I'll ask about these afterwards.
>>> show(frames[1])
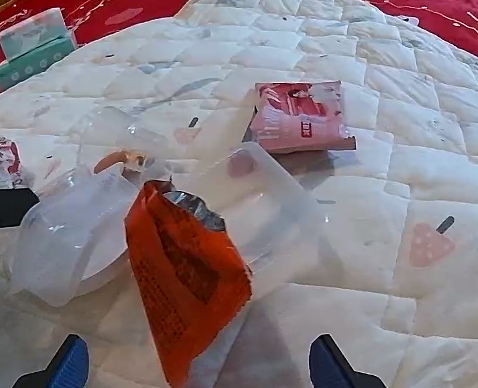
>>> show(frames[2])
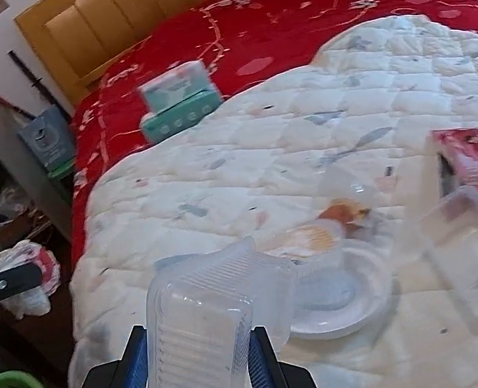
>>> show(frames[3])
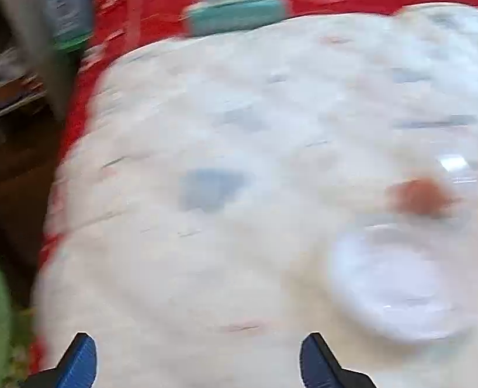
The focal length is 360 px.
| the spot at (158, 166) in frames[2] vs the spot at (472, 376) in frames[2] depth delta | 0.366 m |
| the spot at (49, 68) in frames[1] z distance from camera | 0.507 m |
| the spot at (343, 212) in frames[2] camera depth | 0.289 m |
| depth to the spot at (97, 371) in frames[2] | 0.086 m |
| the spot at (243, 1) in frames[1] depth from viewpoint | 0.575 m |
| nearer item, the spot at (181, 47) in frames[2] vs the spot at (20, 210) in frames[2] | the spot at (181, 47) in frames[2] |
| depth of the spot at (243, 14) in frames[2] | 1.350 m |
